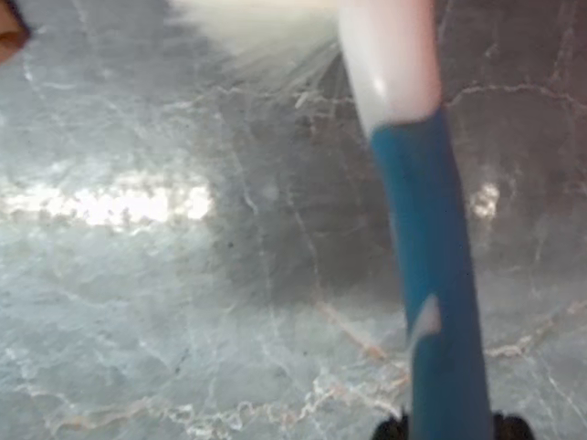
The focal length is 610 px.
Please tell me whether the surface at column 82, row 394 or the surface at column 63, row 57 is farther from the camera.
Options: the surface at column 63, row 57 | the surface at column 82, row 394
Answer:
the surface at column 82, row 394
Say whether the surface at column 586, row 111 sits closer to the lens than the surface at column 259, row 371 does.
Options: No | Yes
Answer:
Yes
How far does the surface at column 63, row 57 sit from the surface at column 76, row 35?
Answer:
4 mm
